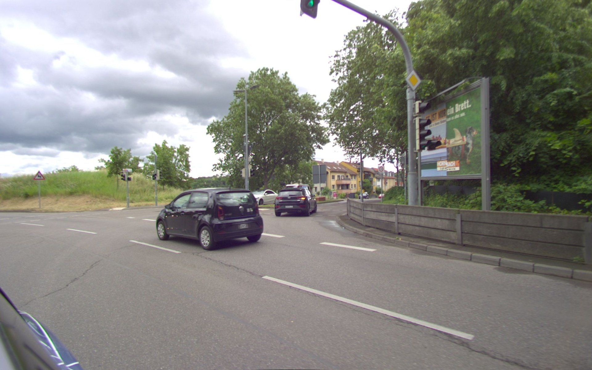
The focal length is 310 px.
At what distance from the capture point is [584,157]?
365 inches

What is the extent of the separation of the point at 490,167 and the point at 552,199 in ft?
5.92

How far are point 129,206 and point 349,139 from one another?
22.8 m

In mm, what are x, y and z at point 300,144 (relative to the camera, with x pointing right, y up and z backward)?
(1140, 4951, -39409)

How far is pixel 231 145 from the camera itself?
42253 mm

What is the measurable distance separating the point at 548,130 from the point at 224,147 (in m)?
41.4

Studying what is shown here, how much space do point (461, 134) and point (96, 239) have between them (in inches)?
462

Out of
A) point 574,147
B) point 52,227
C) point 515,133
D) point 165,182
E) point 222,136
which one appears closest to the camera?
point 574,147

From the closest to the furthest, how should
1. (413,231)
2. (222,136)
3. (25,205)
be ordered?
(413,231), (25,205), (222,136)

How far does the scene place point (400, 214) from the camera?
27.1 feet

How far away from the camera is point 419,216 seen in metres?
7.67

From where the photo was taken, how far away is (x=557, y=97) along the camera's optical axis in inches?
380

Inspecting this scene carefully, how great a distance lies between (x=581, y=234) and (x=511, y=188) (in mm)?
4417

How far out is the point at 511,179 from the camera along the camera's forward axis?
10.4 m

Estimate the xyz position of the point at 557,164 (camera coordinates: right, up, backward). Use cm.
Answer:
(827, 58, -956)

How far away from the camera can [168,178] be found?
36572 mm

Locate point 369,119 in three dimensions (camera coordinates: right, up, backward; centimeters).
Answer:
(771, 620, -3043)

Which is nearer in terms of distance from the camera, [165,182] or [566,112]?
[566,112]

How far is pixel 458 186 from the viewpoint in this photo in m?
11.7

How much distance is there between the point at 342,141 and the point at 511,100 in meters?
23.4

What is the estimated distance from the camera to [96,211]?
22.4 meters

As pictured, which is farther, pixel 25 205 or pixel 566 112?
pixel 25 205

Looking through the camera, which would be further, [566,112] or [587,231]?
[566,112]
